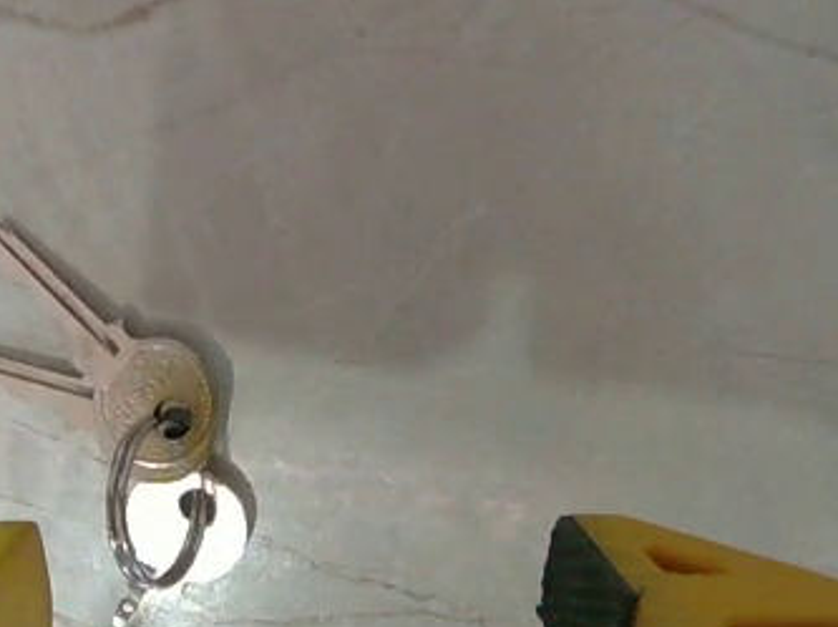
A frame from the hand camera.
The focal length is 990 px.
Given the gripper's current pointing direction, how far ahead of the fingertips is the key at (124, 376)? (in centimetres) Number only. 3.9
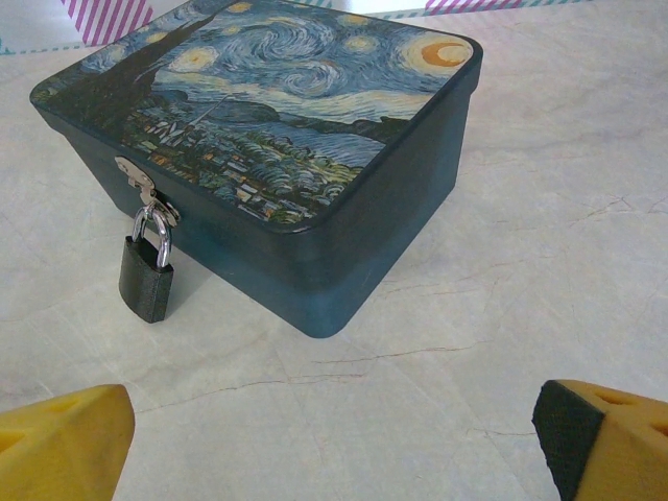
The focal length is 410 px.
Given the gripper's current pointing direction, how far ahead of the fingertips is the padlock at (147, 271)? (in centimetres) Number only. 8.7
